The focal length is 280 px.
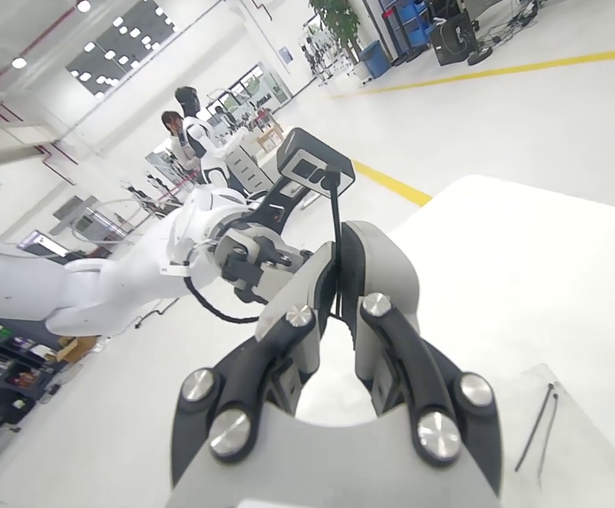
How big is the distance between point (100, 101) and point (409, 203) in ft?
21.11

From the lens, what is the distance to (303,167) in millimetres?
231

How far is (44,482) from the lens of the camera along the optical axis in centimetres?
243.3

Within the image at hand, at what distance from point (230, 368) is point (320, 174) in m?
0.19

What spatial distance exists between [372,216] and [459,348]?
1.69 m

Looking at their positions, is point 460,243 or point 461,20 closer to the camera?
point 460,243

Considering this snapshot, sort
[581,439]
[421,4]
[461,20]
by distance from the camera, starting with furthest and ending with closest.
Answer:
[421,4], [461,20], [581,439]

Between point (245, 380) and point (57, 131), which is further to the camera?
point (57, 131)

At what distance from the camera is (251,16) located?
534.4cm

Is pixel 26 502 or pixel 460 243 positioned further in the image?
pixel 26 502

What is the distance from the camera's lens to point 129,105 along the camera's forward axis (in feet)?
18.50

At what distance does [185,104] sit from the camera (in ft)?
8.31

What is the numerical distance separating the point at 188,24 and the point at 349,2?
3216 millimetres

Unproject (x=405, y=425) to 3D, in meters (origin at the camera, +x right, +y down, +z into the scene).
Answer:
(0.022, 0.038, 0.061)

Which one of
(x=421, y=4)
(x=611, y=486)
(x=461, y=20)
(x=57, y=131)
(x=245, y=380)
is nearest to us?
(x=245, y=380)

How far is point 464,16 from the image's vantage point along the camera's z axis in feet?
8.81

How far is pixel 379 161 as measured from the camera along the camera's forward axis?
2.55m

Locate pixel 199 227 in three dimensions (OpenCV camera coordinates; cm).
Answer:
(-11.4, -3.0, 31.0)

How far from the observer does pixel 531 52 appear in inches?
83.22

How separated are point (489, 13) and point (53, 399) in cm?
726.2

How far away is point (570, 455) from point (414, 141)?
257.1 centimetres

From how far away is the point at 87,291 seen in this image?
43.0 centimetres

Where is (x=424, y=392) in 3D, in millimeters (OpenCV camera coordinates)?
(28, 33, 64)
